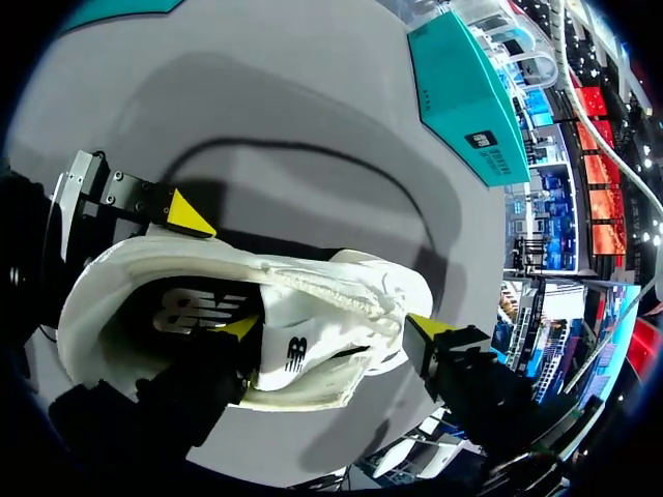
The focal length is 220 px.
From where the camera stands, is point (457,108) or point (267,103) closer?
Point (267,103).

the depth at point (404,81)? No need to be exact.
0.29 m.

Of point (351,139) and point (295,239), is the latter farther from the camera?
No.

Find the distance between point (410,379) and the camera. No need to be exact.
0.30 m.

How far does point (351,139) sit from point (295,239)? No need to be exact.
0.13 m.

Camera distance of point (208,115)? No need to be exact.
0.14 m.

